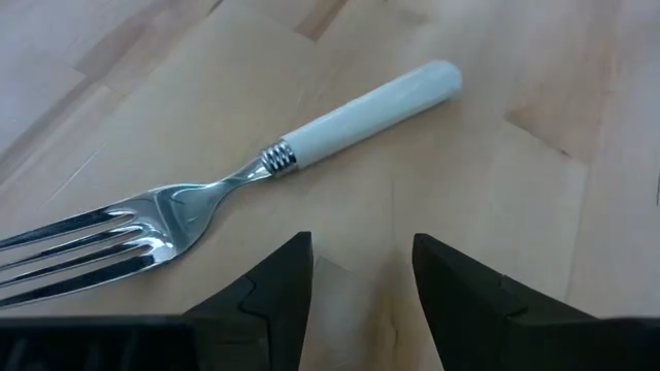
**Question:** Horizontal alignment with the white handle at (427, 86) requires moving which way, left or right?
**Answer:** Right.

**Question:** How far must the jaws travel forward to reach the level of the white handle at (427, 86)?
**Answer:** 4.5 centimeters.

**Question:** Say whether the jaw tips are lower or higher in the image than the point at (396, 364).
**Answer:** Higher.

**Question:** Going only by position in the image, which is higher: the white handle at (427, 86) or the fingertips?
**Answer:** The white handle at (427, 86).

